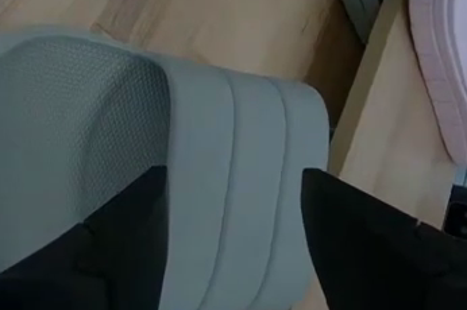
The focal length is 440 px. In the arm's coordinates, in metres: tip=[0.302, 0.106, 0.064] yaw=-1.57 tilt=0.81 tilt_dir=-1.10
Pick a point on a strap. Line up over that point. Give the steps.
Strap: pixel (228, 186)
Spot straight below the gripper: (114, 170)
Error right in the image ≈ 0.026 m
Error up in the image ≈ -0.006 m
Image right, in the arm's axes = (cos(yaw), sin(yaw)) = (cos(-1.57), sin(-1.57)) = (0.001, -1.000)
Image up, in the arm's axes = (-sin(yaw), cos(yaw)) = (1.000, 0.001)
Move = error right × image right + error up × image up = 0.026 × (0.001, -1.000) + (-0.006) × (1.000, 0.001) = (-0.006, -0.026) m
New position = tip + move = (0.302, 0.106) + (-0.006, -0.026) = (0.296, 0.080) m
Distance to move = √((-0.006)² + (-0.026)²) = 0.027 m
Lined up already (within 0.02 m)? 0.027 ≥ 0.02, so no
